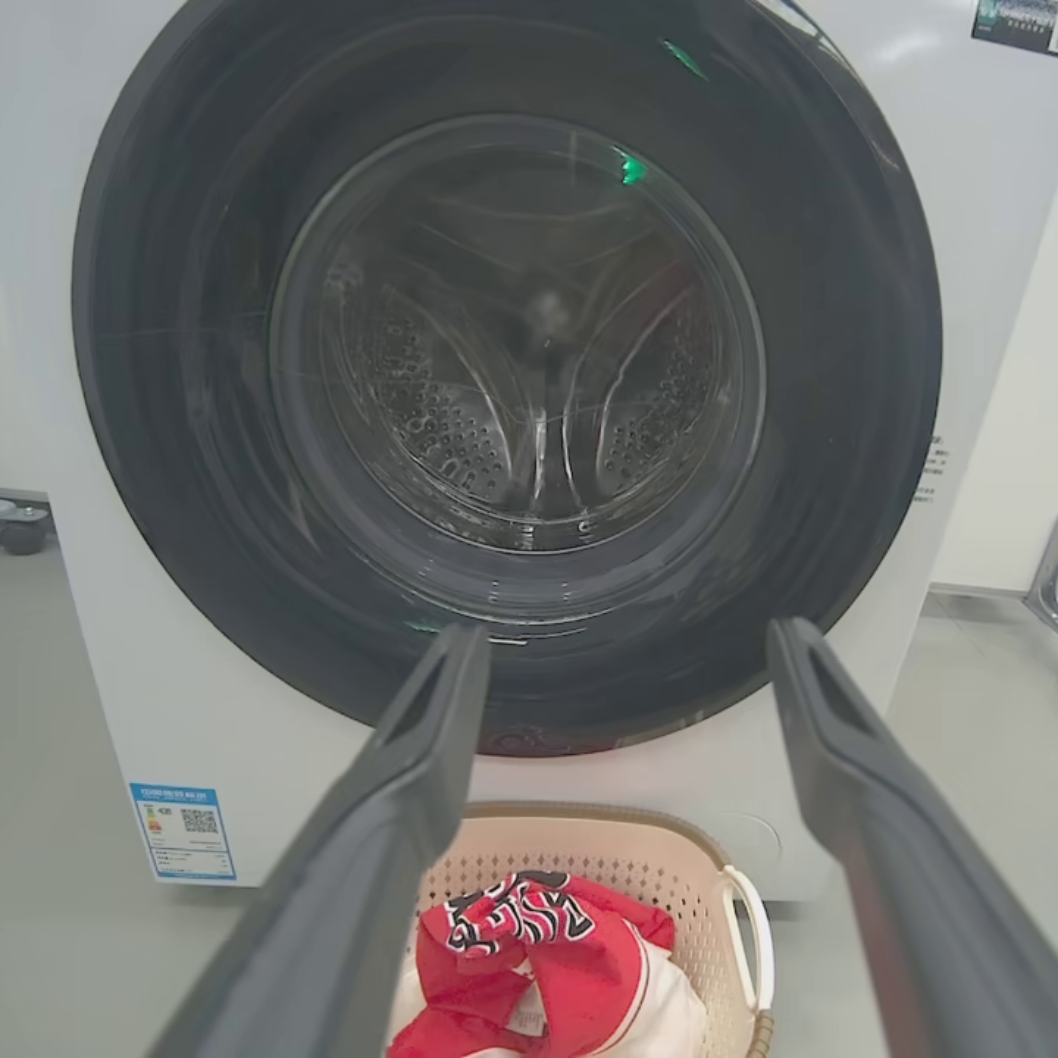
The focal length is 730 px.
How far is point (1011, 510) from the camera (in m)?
1.108
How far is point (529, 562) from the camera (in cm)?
50.5
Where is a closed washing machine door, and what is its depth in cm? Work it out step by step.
Position in the image: (157, 368)
Edge pixels: (81, 379), (938, 379)
Size in pixels = 938 - 81 = 857 px
Actual size ≈ 45.5 cm
Distance from the camera = focal length * actual size / size in pixels = 730 * 45.5 / 857 = 38.8 cm
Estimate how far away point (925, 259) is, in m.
0.362
